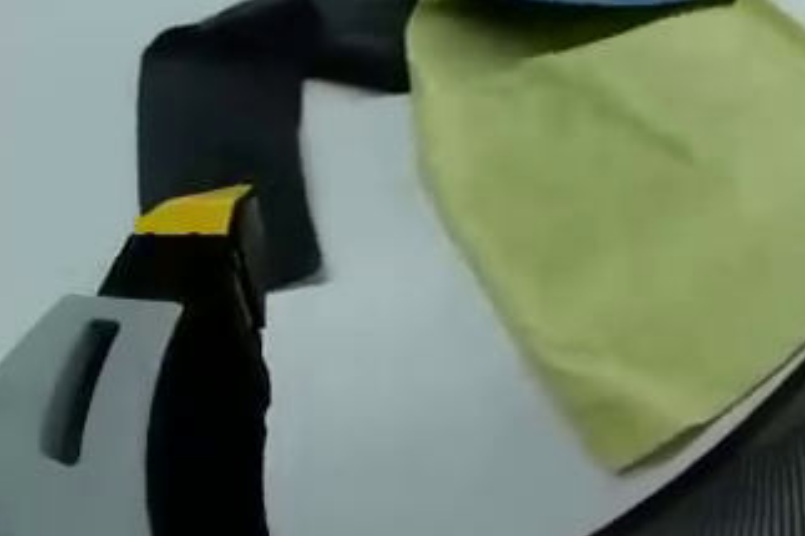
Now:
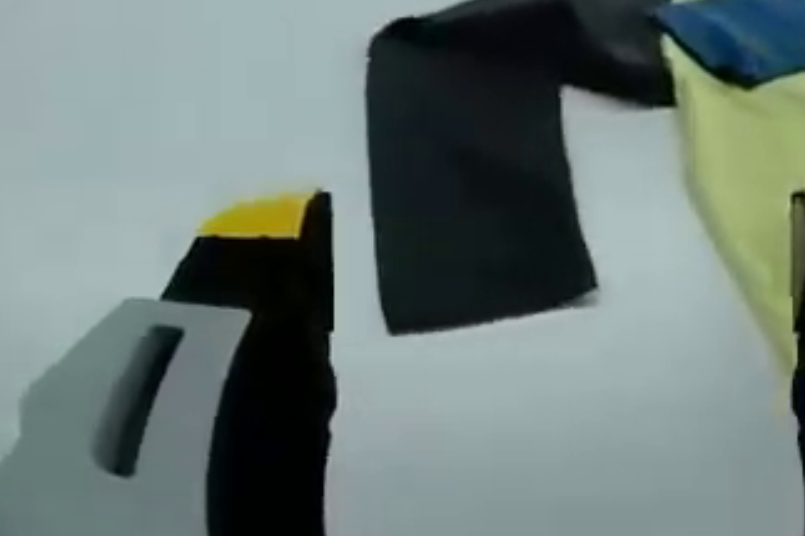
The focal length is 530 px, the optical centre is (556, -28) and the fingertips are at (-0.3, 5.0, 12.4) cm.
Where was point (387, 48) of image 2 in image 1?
[156, 57]
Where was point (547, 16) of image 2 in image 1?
[293, 13]
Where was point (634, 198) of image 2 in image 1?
[368, 182]
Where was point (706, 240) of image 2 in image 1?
[435, 218]
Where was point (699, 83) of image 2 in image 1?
[435, 67]
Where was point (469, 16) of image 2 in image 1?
[230, 19]
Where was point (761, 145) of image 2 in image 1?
[503, 123]
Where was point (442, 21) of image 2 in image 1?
[207, 27]
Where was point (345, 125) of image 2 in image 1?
[118, 136]
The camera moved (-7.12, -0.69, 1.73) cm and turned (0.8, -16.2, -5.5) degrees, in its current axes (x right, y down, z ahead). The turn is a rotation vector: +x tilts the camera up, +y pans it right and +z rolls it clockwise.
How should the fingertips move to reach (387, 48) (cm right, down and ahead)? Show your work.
Same point in image 1: (156, 57)
Lens distortion: too large to triangulate
Depth ≈ 29.6 cm
Right of the camera ≈ -9.9 cm
Down from the camera ≈ 4.4 cm
Offset = (right, down, depth) − fingertips = (-9.9, 4.4, 29.6) − (-0.3, 5.0, 12.4) = (-9.6, -0.6, 17.2) cm
Would closing now pinch that exact spot? no
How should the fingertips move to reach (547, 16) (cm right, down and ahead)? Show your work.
Same point in image 1: (293, 13)
Lens distortion: too large to triangulate
Depth ≈ 30.7 cm
Right of the camera = (x − centre x) × depth ÷ focal length = (547 − 556) × 30.7 ÷ 530 = -0.5 cm
Down from the camera = (y − centre y) × depth ÷ focal length = (16 − (-28)) × 30.7 ÷ 530 = 2.5 cm
Offset = (right, down, depth) − fingertips = (-0.5, 2.5, 30.7) − (-0.3, 5.0, 12.4) = (-0.2, -2.5, 18.3) cm
Would closing now pinch that exact spot? no
